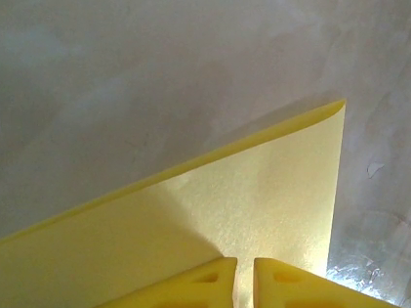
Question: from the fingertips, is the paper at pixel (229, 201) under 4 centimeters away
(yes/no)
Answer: yes

